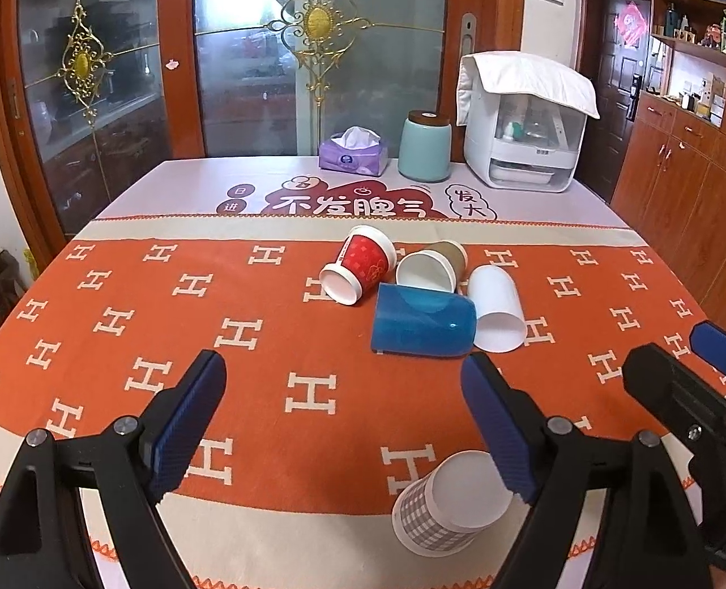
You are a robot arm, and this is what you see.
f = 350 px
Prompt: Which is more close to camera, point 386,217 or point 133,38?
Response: point 386,217

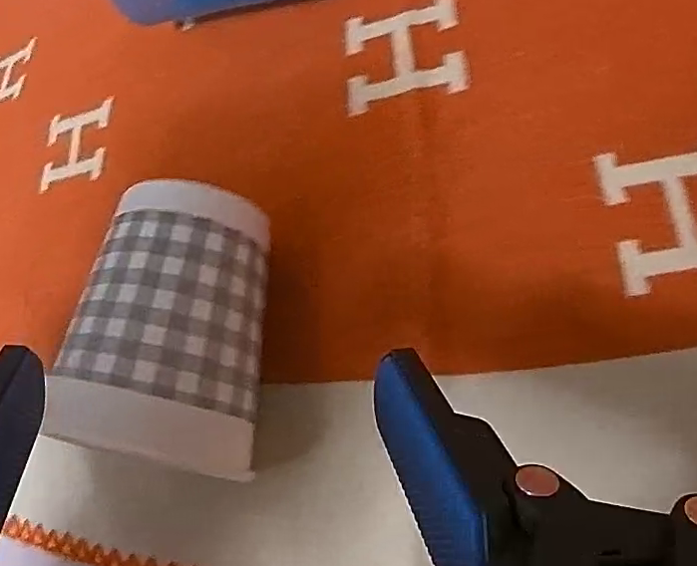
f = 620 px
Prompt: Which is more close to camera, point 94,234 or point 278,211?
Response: point 278,211

